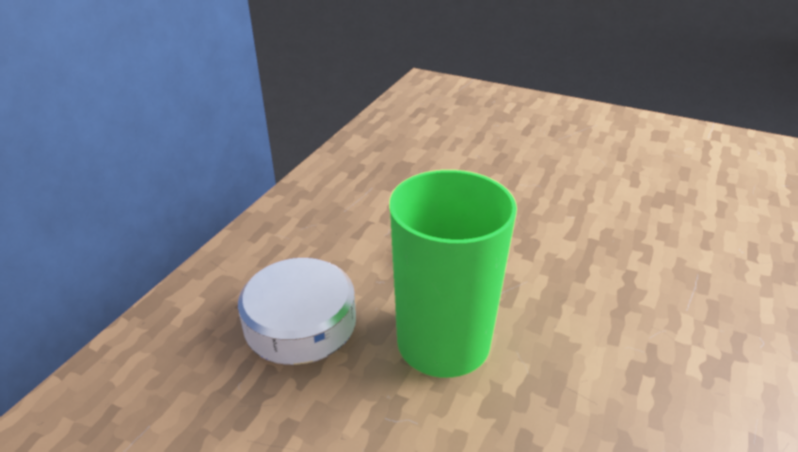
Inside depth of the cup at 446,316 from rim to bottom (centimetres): 11.8 centimeters
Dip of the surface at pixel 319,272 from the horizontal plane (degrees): 0 deg
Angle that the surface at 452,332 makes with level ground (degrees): 88 deg
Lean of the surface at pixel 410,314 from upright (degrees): 2 deg
